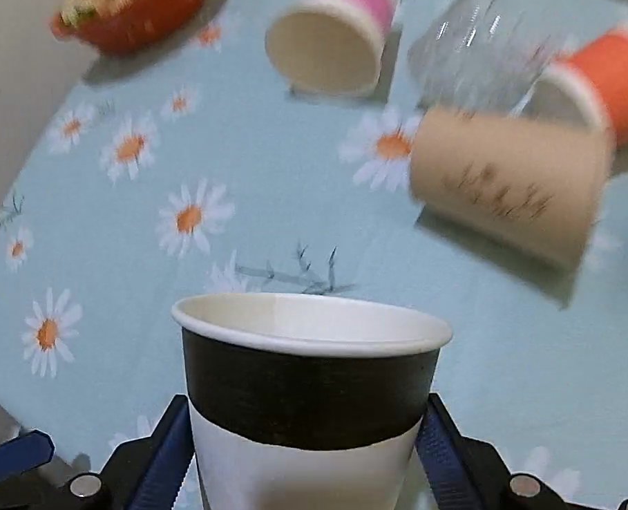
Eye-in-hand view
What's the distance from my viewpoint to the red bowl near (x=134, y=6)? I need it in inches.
About 12.1in.

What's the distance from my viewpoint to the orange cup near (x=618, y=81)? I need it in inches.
About 6.6in.

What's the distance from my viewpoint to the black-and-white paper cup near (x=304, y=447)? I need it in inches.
About 3.1in.

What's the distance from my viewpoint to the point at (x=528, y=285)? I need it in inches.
About 7.6in.

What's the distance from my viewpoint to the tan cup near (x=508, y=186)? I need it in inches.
About 6.4in.

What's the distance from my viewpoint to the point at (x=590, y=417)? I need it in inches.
About 6.2in.

